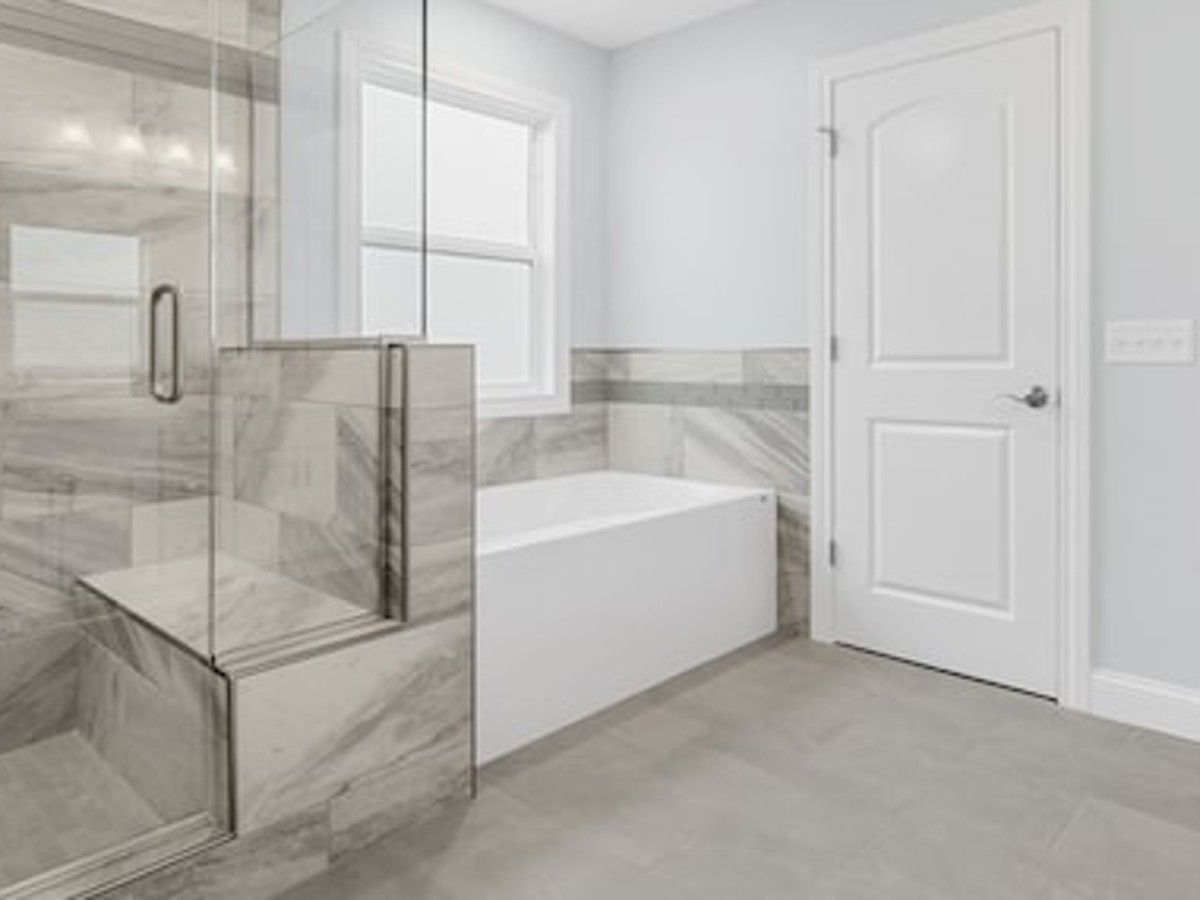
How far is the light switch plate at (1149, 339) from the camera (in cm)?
243.0
